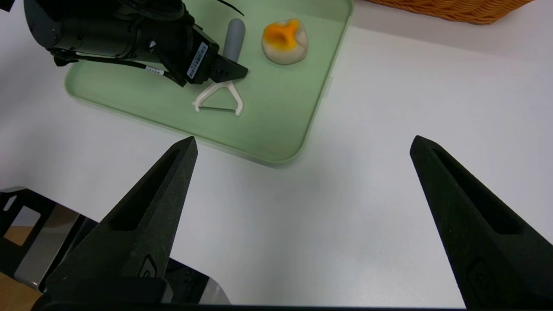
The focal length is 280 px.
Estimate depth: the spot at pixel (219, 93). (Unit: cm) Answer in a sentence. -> The spot at pixel (219, 93) sits about 38.3 centimetres away.
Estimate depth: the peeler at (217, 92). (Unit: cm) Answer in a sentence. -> The peeler at (217, 92) sits about 38.4 centimetres away.
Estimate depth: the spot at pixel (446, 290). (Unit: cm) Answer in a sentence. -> The spot at pixel (446, 290) sits about 28.0 centimetres away.
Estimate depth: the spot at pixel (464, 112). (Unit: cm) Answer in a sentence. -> The spot at pixel (464, 112) sits about 32.9 centimetres away.
